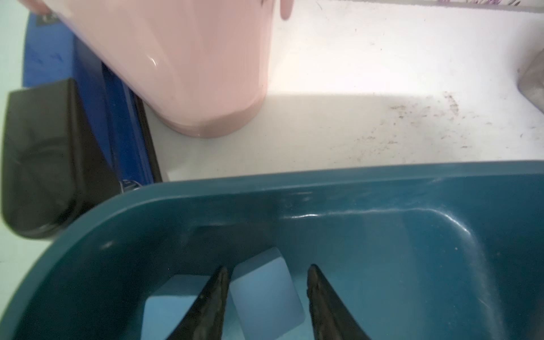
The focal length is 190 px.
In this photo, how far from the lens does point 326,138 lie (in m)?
0.14

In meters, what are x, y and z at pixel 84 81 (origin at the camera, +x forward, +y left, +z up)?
(0.093, 0.091, 0.039)

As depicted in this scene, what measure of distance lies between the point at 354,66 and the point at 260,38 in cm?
10.9

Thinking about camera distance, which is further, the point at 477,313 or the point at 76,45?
the point at 477,313

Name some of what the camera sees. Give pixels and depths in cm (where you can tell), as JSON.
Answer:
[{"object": "blue block", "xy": [265, 300], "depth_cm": 9.3}, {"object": "teal tub", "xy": [382, 188]}]

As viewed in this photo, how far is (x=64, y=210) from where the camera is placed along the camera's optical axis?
6.9 centimetres

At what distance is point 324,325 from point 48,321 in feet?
0.32

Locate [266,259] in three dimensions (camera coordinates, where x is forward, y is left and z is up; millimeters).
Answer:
(102, 1, -46)

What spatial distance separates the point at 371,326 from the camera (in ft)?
0.39

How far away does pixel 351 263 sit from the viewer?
125mm

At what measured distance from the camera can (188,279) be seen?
10.5 centimetres

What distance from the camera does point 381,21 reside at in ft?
0.58

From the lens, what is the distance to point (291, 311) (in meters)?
0.09

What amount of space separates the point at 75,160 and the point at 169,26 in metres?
0.06

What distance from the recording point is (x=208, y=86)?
0.09 metres

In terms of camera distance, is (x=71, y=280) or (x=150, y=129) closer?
(x=71, y=280)

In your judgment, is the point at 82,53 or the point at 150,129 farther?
the point at 150,129

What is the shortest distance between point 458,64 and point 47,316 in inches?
11.81
